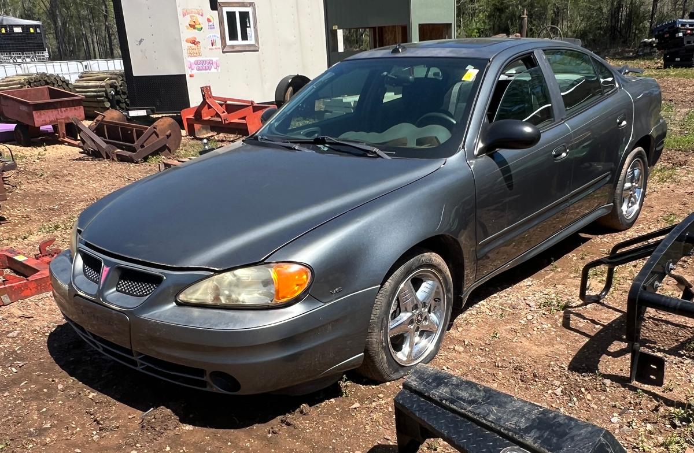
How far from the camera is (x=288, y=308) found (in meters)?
2.52

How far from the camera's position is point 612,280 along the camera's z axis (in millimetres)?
4273

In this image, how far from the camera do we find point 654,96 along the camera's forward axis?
536 centimetres

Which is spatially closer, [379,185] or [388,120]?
[379,185]

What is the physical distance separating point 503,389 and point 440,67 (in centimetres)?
203

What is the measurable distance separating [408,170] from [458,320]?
47.9 inches

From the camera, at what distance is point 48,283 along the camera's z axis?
14.6 feet

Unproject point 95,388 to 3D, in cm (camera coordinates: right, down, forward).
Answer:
(-136, 88, 316)

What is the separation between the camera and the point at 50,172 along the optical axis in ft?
28.9

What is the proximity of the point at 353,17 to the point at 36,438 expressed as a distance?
15161 millimetres

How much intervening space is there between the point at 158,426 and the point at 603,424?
2.12m

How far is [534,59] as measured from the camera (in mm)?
4094

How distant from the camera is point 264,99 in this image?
555 inches

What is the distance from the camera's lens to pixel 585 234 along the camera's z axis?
5352mm

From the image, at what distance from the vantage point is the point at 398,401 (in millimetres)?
2254

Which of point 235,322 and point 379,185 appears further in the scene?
point 379,185

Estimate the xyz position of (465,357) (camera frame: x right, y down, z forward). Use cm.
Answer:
(69, 77, 342)

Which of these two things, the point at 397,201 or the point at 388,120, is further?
the point at 388,120

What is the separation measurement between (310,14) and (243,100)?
330cm

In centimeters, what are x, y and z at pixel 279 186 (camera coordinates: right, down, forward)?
(-36, -21, 310)

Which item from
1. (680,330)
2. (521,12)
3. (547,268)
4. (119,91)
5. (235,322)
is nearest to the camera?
(235,322)

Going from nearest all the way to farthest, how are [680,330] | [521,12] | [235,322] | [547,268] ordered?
[235,322] → [680,330] → [547,268] → [521,12]

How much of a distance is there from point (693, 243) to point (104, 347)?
128 inches
